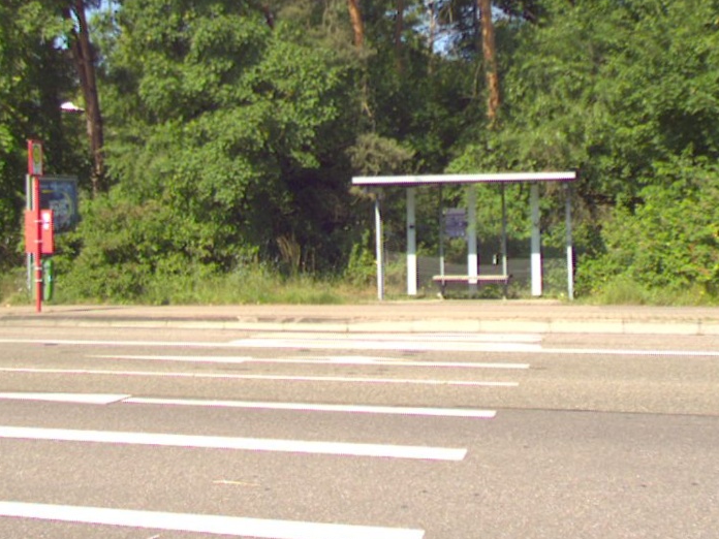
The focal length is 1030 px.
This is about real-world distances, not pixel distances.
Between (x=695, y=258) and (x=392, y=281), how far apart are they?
6697 mm

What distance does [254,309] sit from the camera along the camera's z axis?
65.1ft

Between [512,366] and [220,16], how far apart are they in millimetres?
14044

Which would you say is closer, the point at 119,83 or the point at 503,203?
the point at 503,203

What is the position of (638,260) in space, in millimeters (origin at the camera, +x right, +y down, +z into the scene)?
(5254, -193, 20041)

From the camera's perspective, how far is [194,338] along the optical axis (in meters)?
14.8

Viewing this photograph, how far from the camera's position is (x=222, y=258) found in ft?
74.4

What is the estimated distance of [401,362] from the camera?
11220 millimetres

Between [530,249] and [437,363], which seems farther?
[530,249]

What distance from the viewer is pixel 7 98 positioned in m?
27.3

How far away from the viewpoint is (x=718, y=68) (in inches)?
878

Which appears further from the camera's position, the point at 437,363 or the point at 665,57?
the point at 665,57

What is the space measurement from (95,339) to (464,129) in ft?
51.7

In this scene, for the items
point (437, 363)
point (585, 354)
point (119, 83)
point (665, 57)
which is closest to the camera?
point (437, 363)

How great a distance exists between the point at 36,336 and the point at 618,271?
1100cm

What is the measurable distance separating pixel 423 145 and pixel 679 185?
618 centimetres

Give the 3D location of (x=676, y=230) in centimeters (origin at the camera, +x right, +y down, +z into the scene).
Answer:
(599, -75, 2020)

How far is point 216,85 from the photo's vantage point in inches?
898

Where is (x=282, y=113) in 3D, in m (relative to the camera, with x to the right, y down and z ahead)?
(-1.64, -3.22, 21.60)

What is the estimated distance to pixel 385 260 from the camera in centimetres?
2661

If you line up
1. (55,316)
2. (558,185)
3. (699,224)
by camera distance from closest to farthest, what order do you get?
(55,316) → (699,224) → (558,185)

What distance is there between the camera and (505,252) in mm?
21294

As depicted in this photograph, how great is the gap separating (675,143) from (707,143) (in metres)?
1.50
